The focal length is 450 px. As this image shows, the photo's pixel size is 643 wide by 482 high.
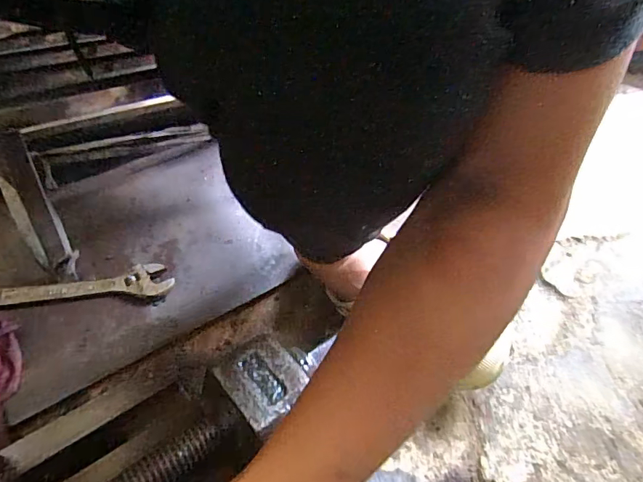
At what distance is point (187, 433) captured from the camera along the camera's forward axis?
0.331 metres

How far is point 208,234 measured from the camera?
0.597 metres

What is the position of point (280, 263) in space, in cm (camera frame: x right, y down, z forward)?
(-5.2, 2.9, 57.3)

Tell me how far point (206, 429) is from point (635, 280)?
625 mm

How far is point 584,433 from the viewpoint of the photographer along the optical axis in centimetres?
44.8

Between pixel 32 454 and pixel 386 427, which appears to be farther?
pixel 32 454

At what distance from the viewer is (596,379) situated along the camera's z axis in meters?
0.498

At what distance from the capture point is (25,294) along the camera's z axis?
1.611 feet

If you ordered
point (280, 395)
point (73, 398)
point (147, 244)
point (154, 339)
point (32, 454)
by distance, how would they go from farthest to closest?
point (147, 244), point (154, 339), point (73, 398), point (32, 454), point (280, 395)

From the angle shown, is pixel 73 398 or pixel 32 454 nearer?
pixel 32 454

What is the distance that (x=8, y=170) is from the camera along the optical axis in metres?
0.560

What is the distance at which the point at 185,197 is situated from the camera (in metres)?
0.647

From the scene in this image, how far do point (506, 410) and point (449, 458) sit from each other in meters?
0.083

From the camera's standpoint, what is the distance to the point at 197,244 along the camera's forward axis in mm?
580

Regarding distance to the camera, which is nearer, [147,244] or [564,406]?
[564,406]

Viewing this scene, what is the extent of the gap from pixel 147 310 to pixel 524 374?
1.384 feet

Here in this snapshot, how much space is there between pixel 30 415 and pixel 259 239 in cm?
30.4

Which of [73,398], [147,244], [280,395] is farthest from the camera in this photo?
[147,244]

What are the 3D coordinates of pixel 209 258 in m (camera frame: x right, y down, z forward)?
(-0.139, 0.022, 0.566)

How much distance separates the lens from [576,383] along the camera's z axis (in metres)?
0.490

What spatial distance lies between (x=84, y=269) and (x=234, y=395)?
312mm

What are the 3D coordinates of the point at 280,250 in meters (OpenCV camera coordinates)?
(-0.053, 0.012, 0.589)

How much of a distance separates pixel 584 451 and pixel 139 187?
0.628 metres
